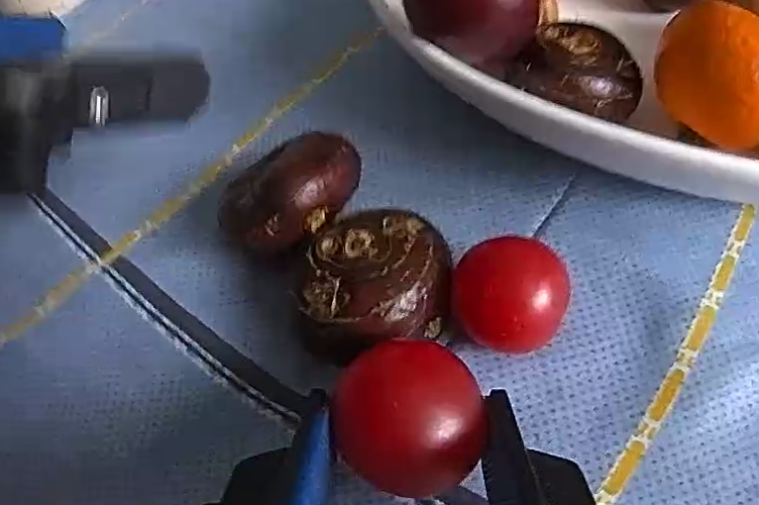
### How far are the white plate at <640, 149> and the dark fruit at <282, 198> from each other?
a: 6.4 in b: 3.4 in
b

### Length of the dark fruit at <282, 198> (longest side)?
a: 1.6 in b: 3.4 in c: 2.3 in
a

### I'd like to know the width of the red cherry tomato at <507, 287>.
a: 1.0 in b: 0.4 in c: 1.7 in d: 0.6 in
a

